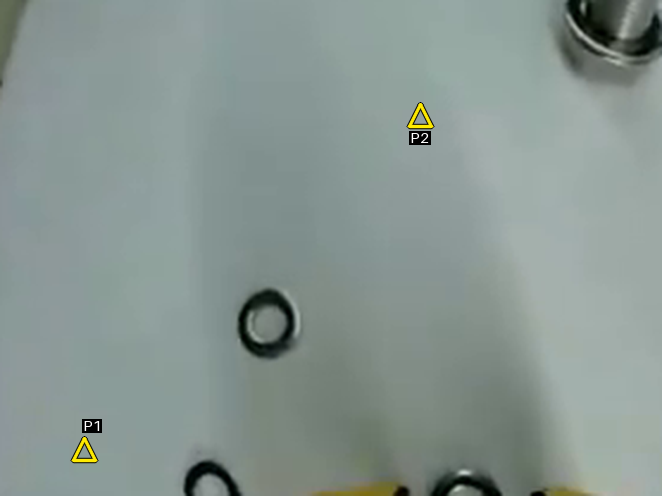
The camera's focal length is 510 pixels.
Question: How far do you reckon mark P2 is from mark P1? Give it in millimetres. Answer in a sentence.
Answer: The straight-line distance between mark P2 and mark P1 is 155 mm.

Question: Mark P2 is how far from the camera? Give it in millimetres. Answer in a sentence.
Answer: As far as I can tell, mark P2 is 153 mm from the camera.

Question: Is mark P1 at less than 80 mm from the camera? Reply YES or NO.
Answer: NO.

